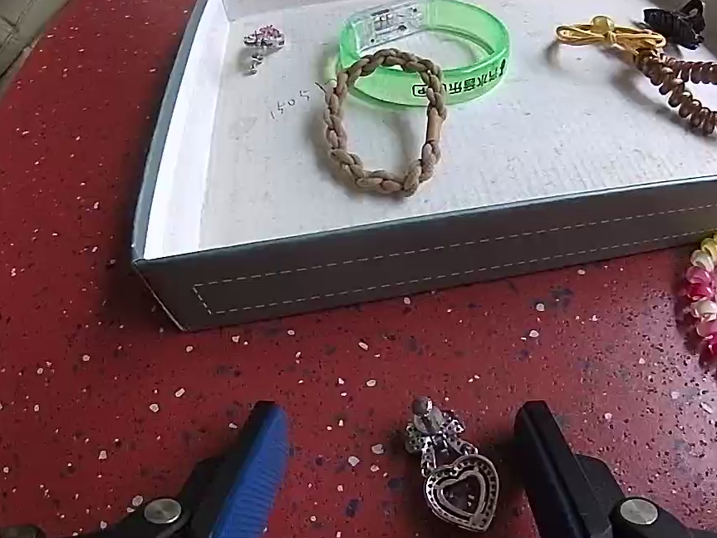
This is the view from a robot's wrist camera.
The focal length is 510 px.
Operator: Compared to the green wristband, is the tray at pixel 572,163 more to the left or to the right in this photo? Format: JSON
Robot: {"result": "right"}
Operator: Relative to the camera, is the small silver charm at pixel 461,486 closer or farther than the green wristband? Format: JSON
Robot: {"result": "closer"}
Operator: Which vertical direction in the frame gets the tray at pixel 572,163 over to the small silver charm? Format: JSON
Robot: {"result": "down"}
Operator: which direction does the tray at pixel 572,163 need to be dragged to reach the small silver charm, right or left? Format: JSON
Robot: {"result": "left"}
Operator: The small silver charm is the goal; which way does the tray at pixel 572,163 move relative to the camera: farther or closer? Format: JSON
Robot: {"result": "closer"}
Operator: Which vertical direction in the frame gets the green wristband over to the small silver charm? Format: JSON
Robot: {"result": "down"}
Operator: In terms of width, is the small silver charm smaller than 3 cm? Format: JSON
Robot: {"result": true}
